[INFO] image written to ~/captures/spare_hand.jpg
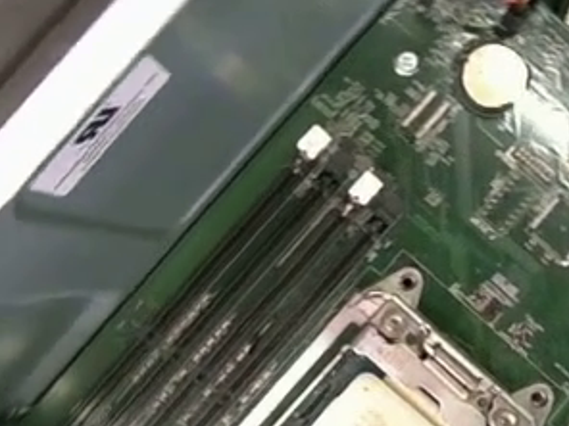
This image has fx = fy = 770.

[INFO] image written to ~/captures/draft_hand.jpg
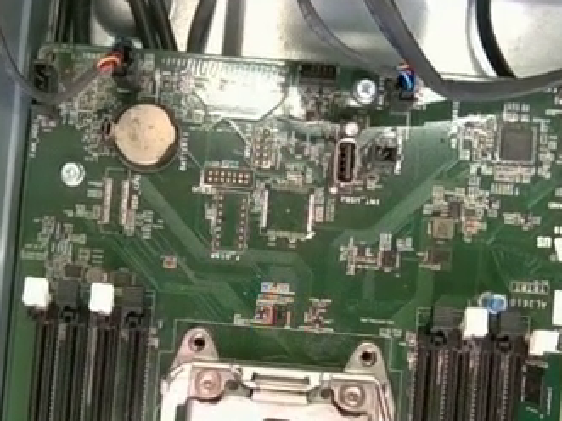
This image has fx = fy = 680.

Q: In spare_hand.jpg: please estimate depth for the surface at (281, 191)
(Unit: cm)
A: 24.1 centimetres
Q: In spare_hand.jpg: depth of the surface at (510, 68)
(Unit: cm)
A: 23.6 centimetres
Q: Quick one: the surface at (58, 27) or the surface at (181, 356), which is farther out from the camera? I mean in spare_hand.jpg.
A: the surface at (181, 356)
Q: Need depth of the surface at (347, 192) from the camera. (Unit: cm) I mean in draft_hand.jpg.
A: 22.6 centimetres
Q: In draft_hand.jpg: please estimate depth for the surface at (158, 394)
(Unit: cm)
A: 21.3 centimetres
